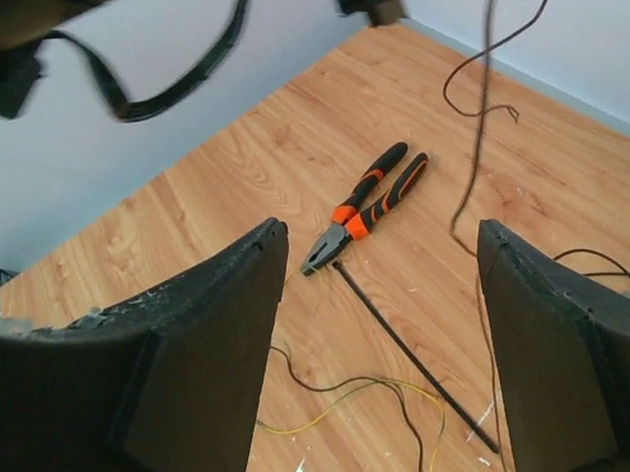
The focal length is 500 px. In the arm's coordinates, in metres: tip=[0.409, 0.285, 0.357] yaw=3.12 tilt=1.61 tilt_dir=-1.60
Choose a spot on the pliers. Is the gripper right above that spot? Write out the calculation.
Pliers: pixel (368, 213)
Spot straight below the gripper: (483, 467)
Error right in the picture ~ -0.094 m
Error up in the picture ~ 0.252 m
Picture right, in the arm's axes = (cos(yaw), sin(yaw)) = (cos(3.12), sin(3.12)) = (-1.000, 0.022)
Picture up, in the arm's axes = (-sin(yaw), cos(yaw)) = (-0.022, -1.000)
Move = error right * picture right + error up * picture up = -0.094 * (-1.000, 0.022) + 0.252 * (-0.022, -1.000) = (0.088, -0.254) m
New position = tip + move = (0.409, 0.285) + (0.088, -0.254) = (0.497, 0.031) m
Distance to move = sqrt(0.088**2 + (-0.254)**2) = 0.269 m
Lined up (within 0.02 m)? 0.269 >= 0.02, so no
